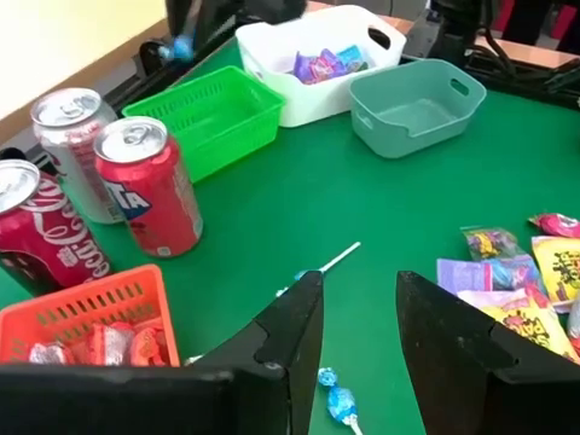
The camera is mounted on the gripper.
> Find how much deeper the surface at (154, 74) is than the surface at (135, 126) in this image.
258 mm
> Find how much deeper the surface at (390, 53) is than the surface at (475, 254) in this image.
164 mm
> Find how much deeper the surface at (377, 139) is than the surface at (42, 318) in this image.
148 mm
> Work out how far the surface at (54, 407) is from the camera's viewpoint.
37 mm
